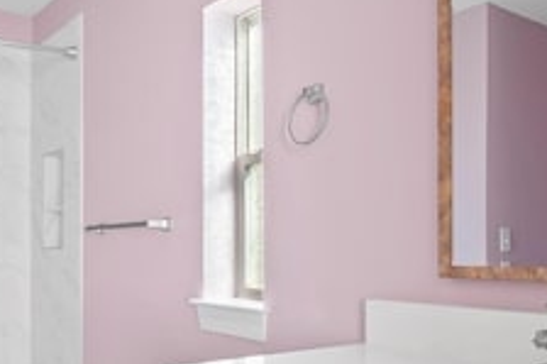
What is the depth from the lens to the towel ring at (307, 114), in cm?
176.2
